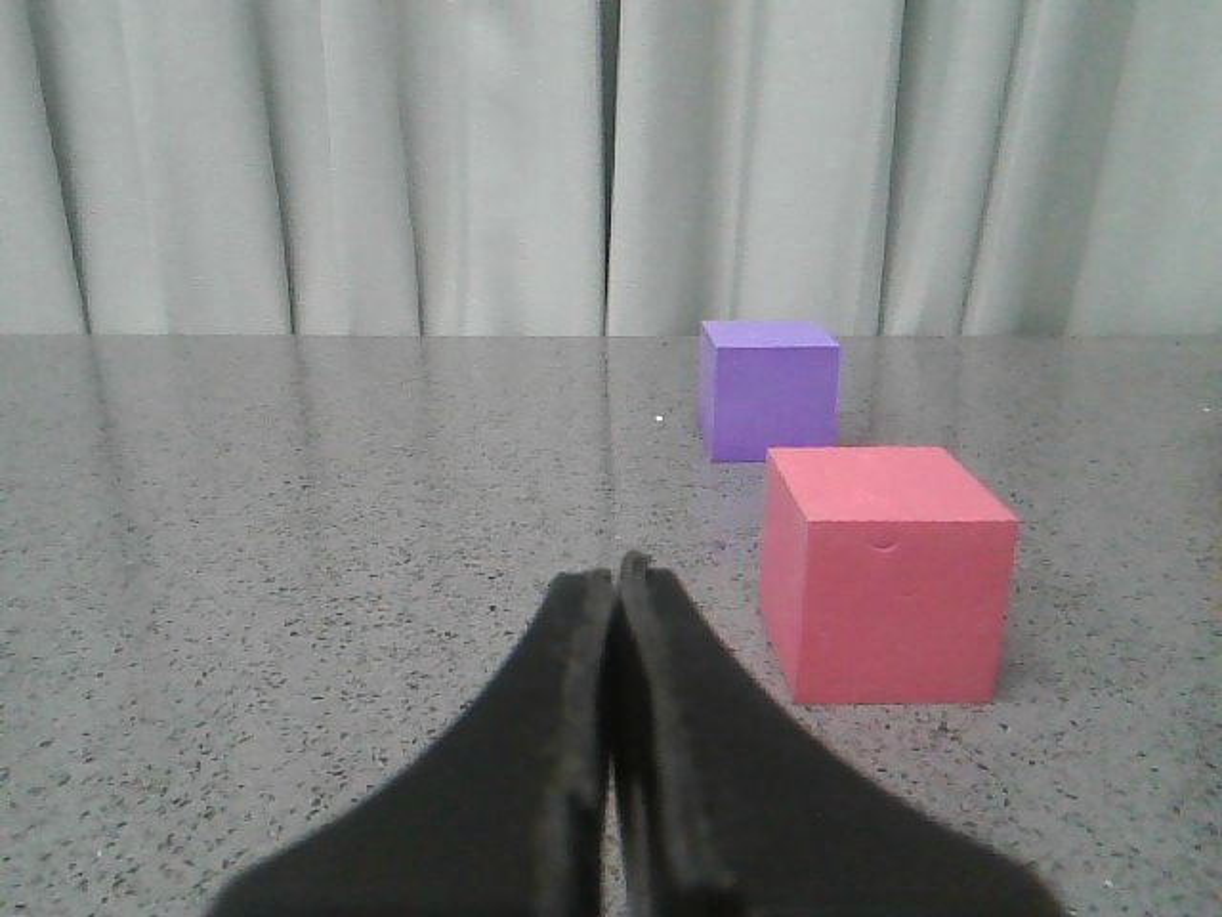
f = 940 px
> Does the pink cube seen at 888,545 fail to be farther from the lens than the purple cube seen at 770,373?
yes
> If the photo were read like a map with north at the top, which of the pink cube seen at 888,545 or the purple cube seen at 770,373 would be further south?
the pink cube
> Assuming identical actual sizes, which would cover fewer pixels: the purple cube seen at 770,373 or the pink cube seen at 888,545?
the purple cube
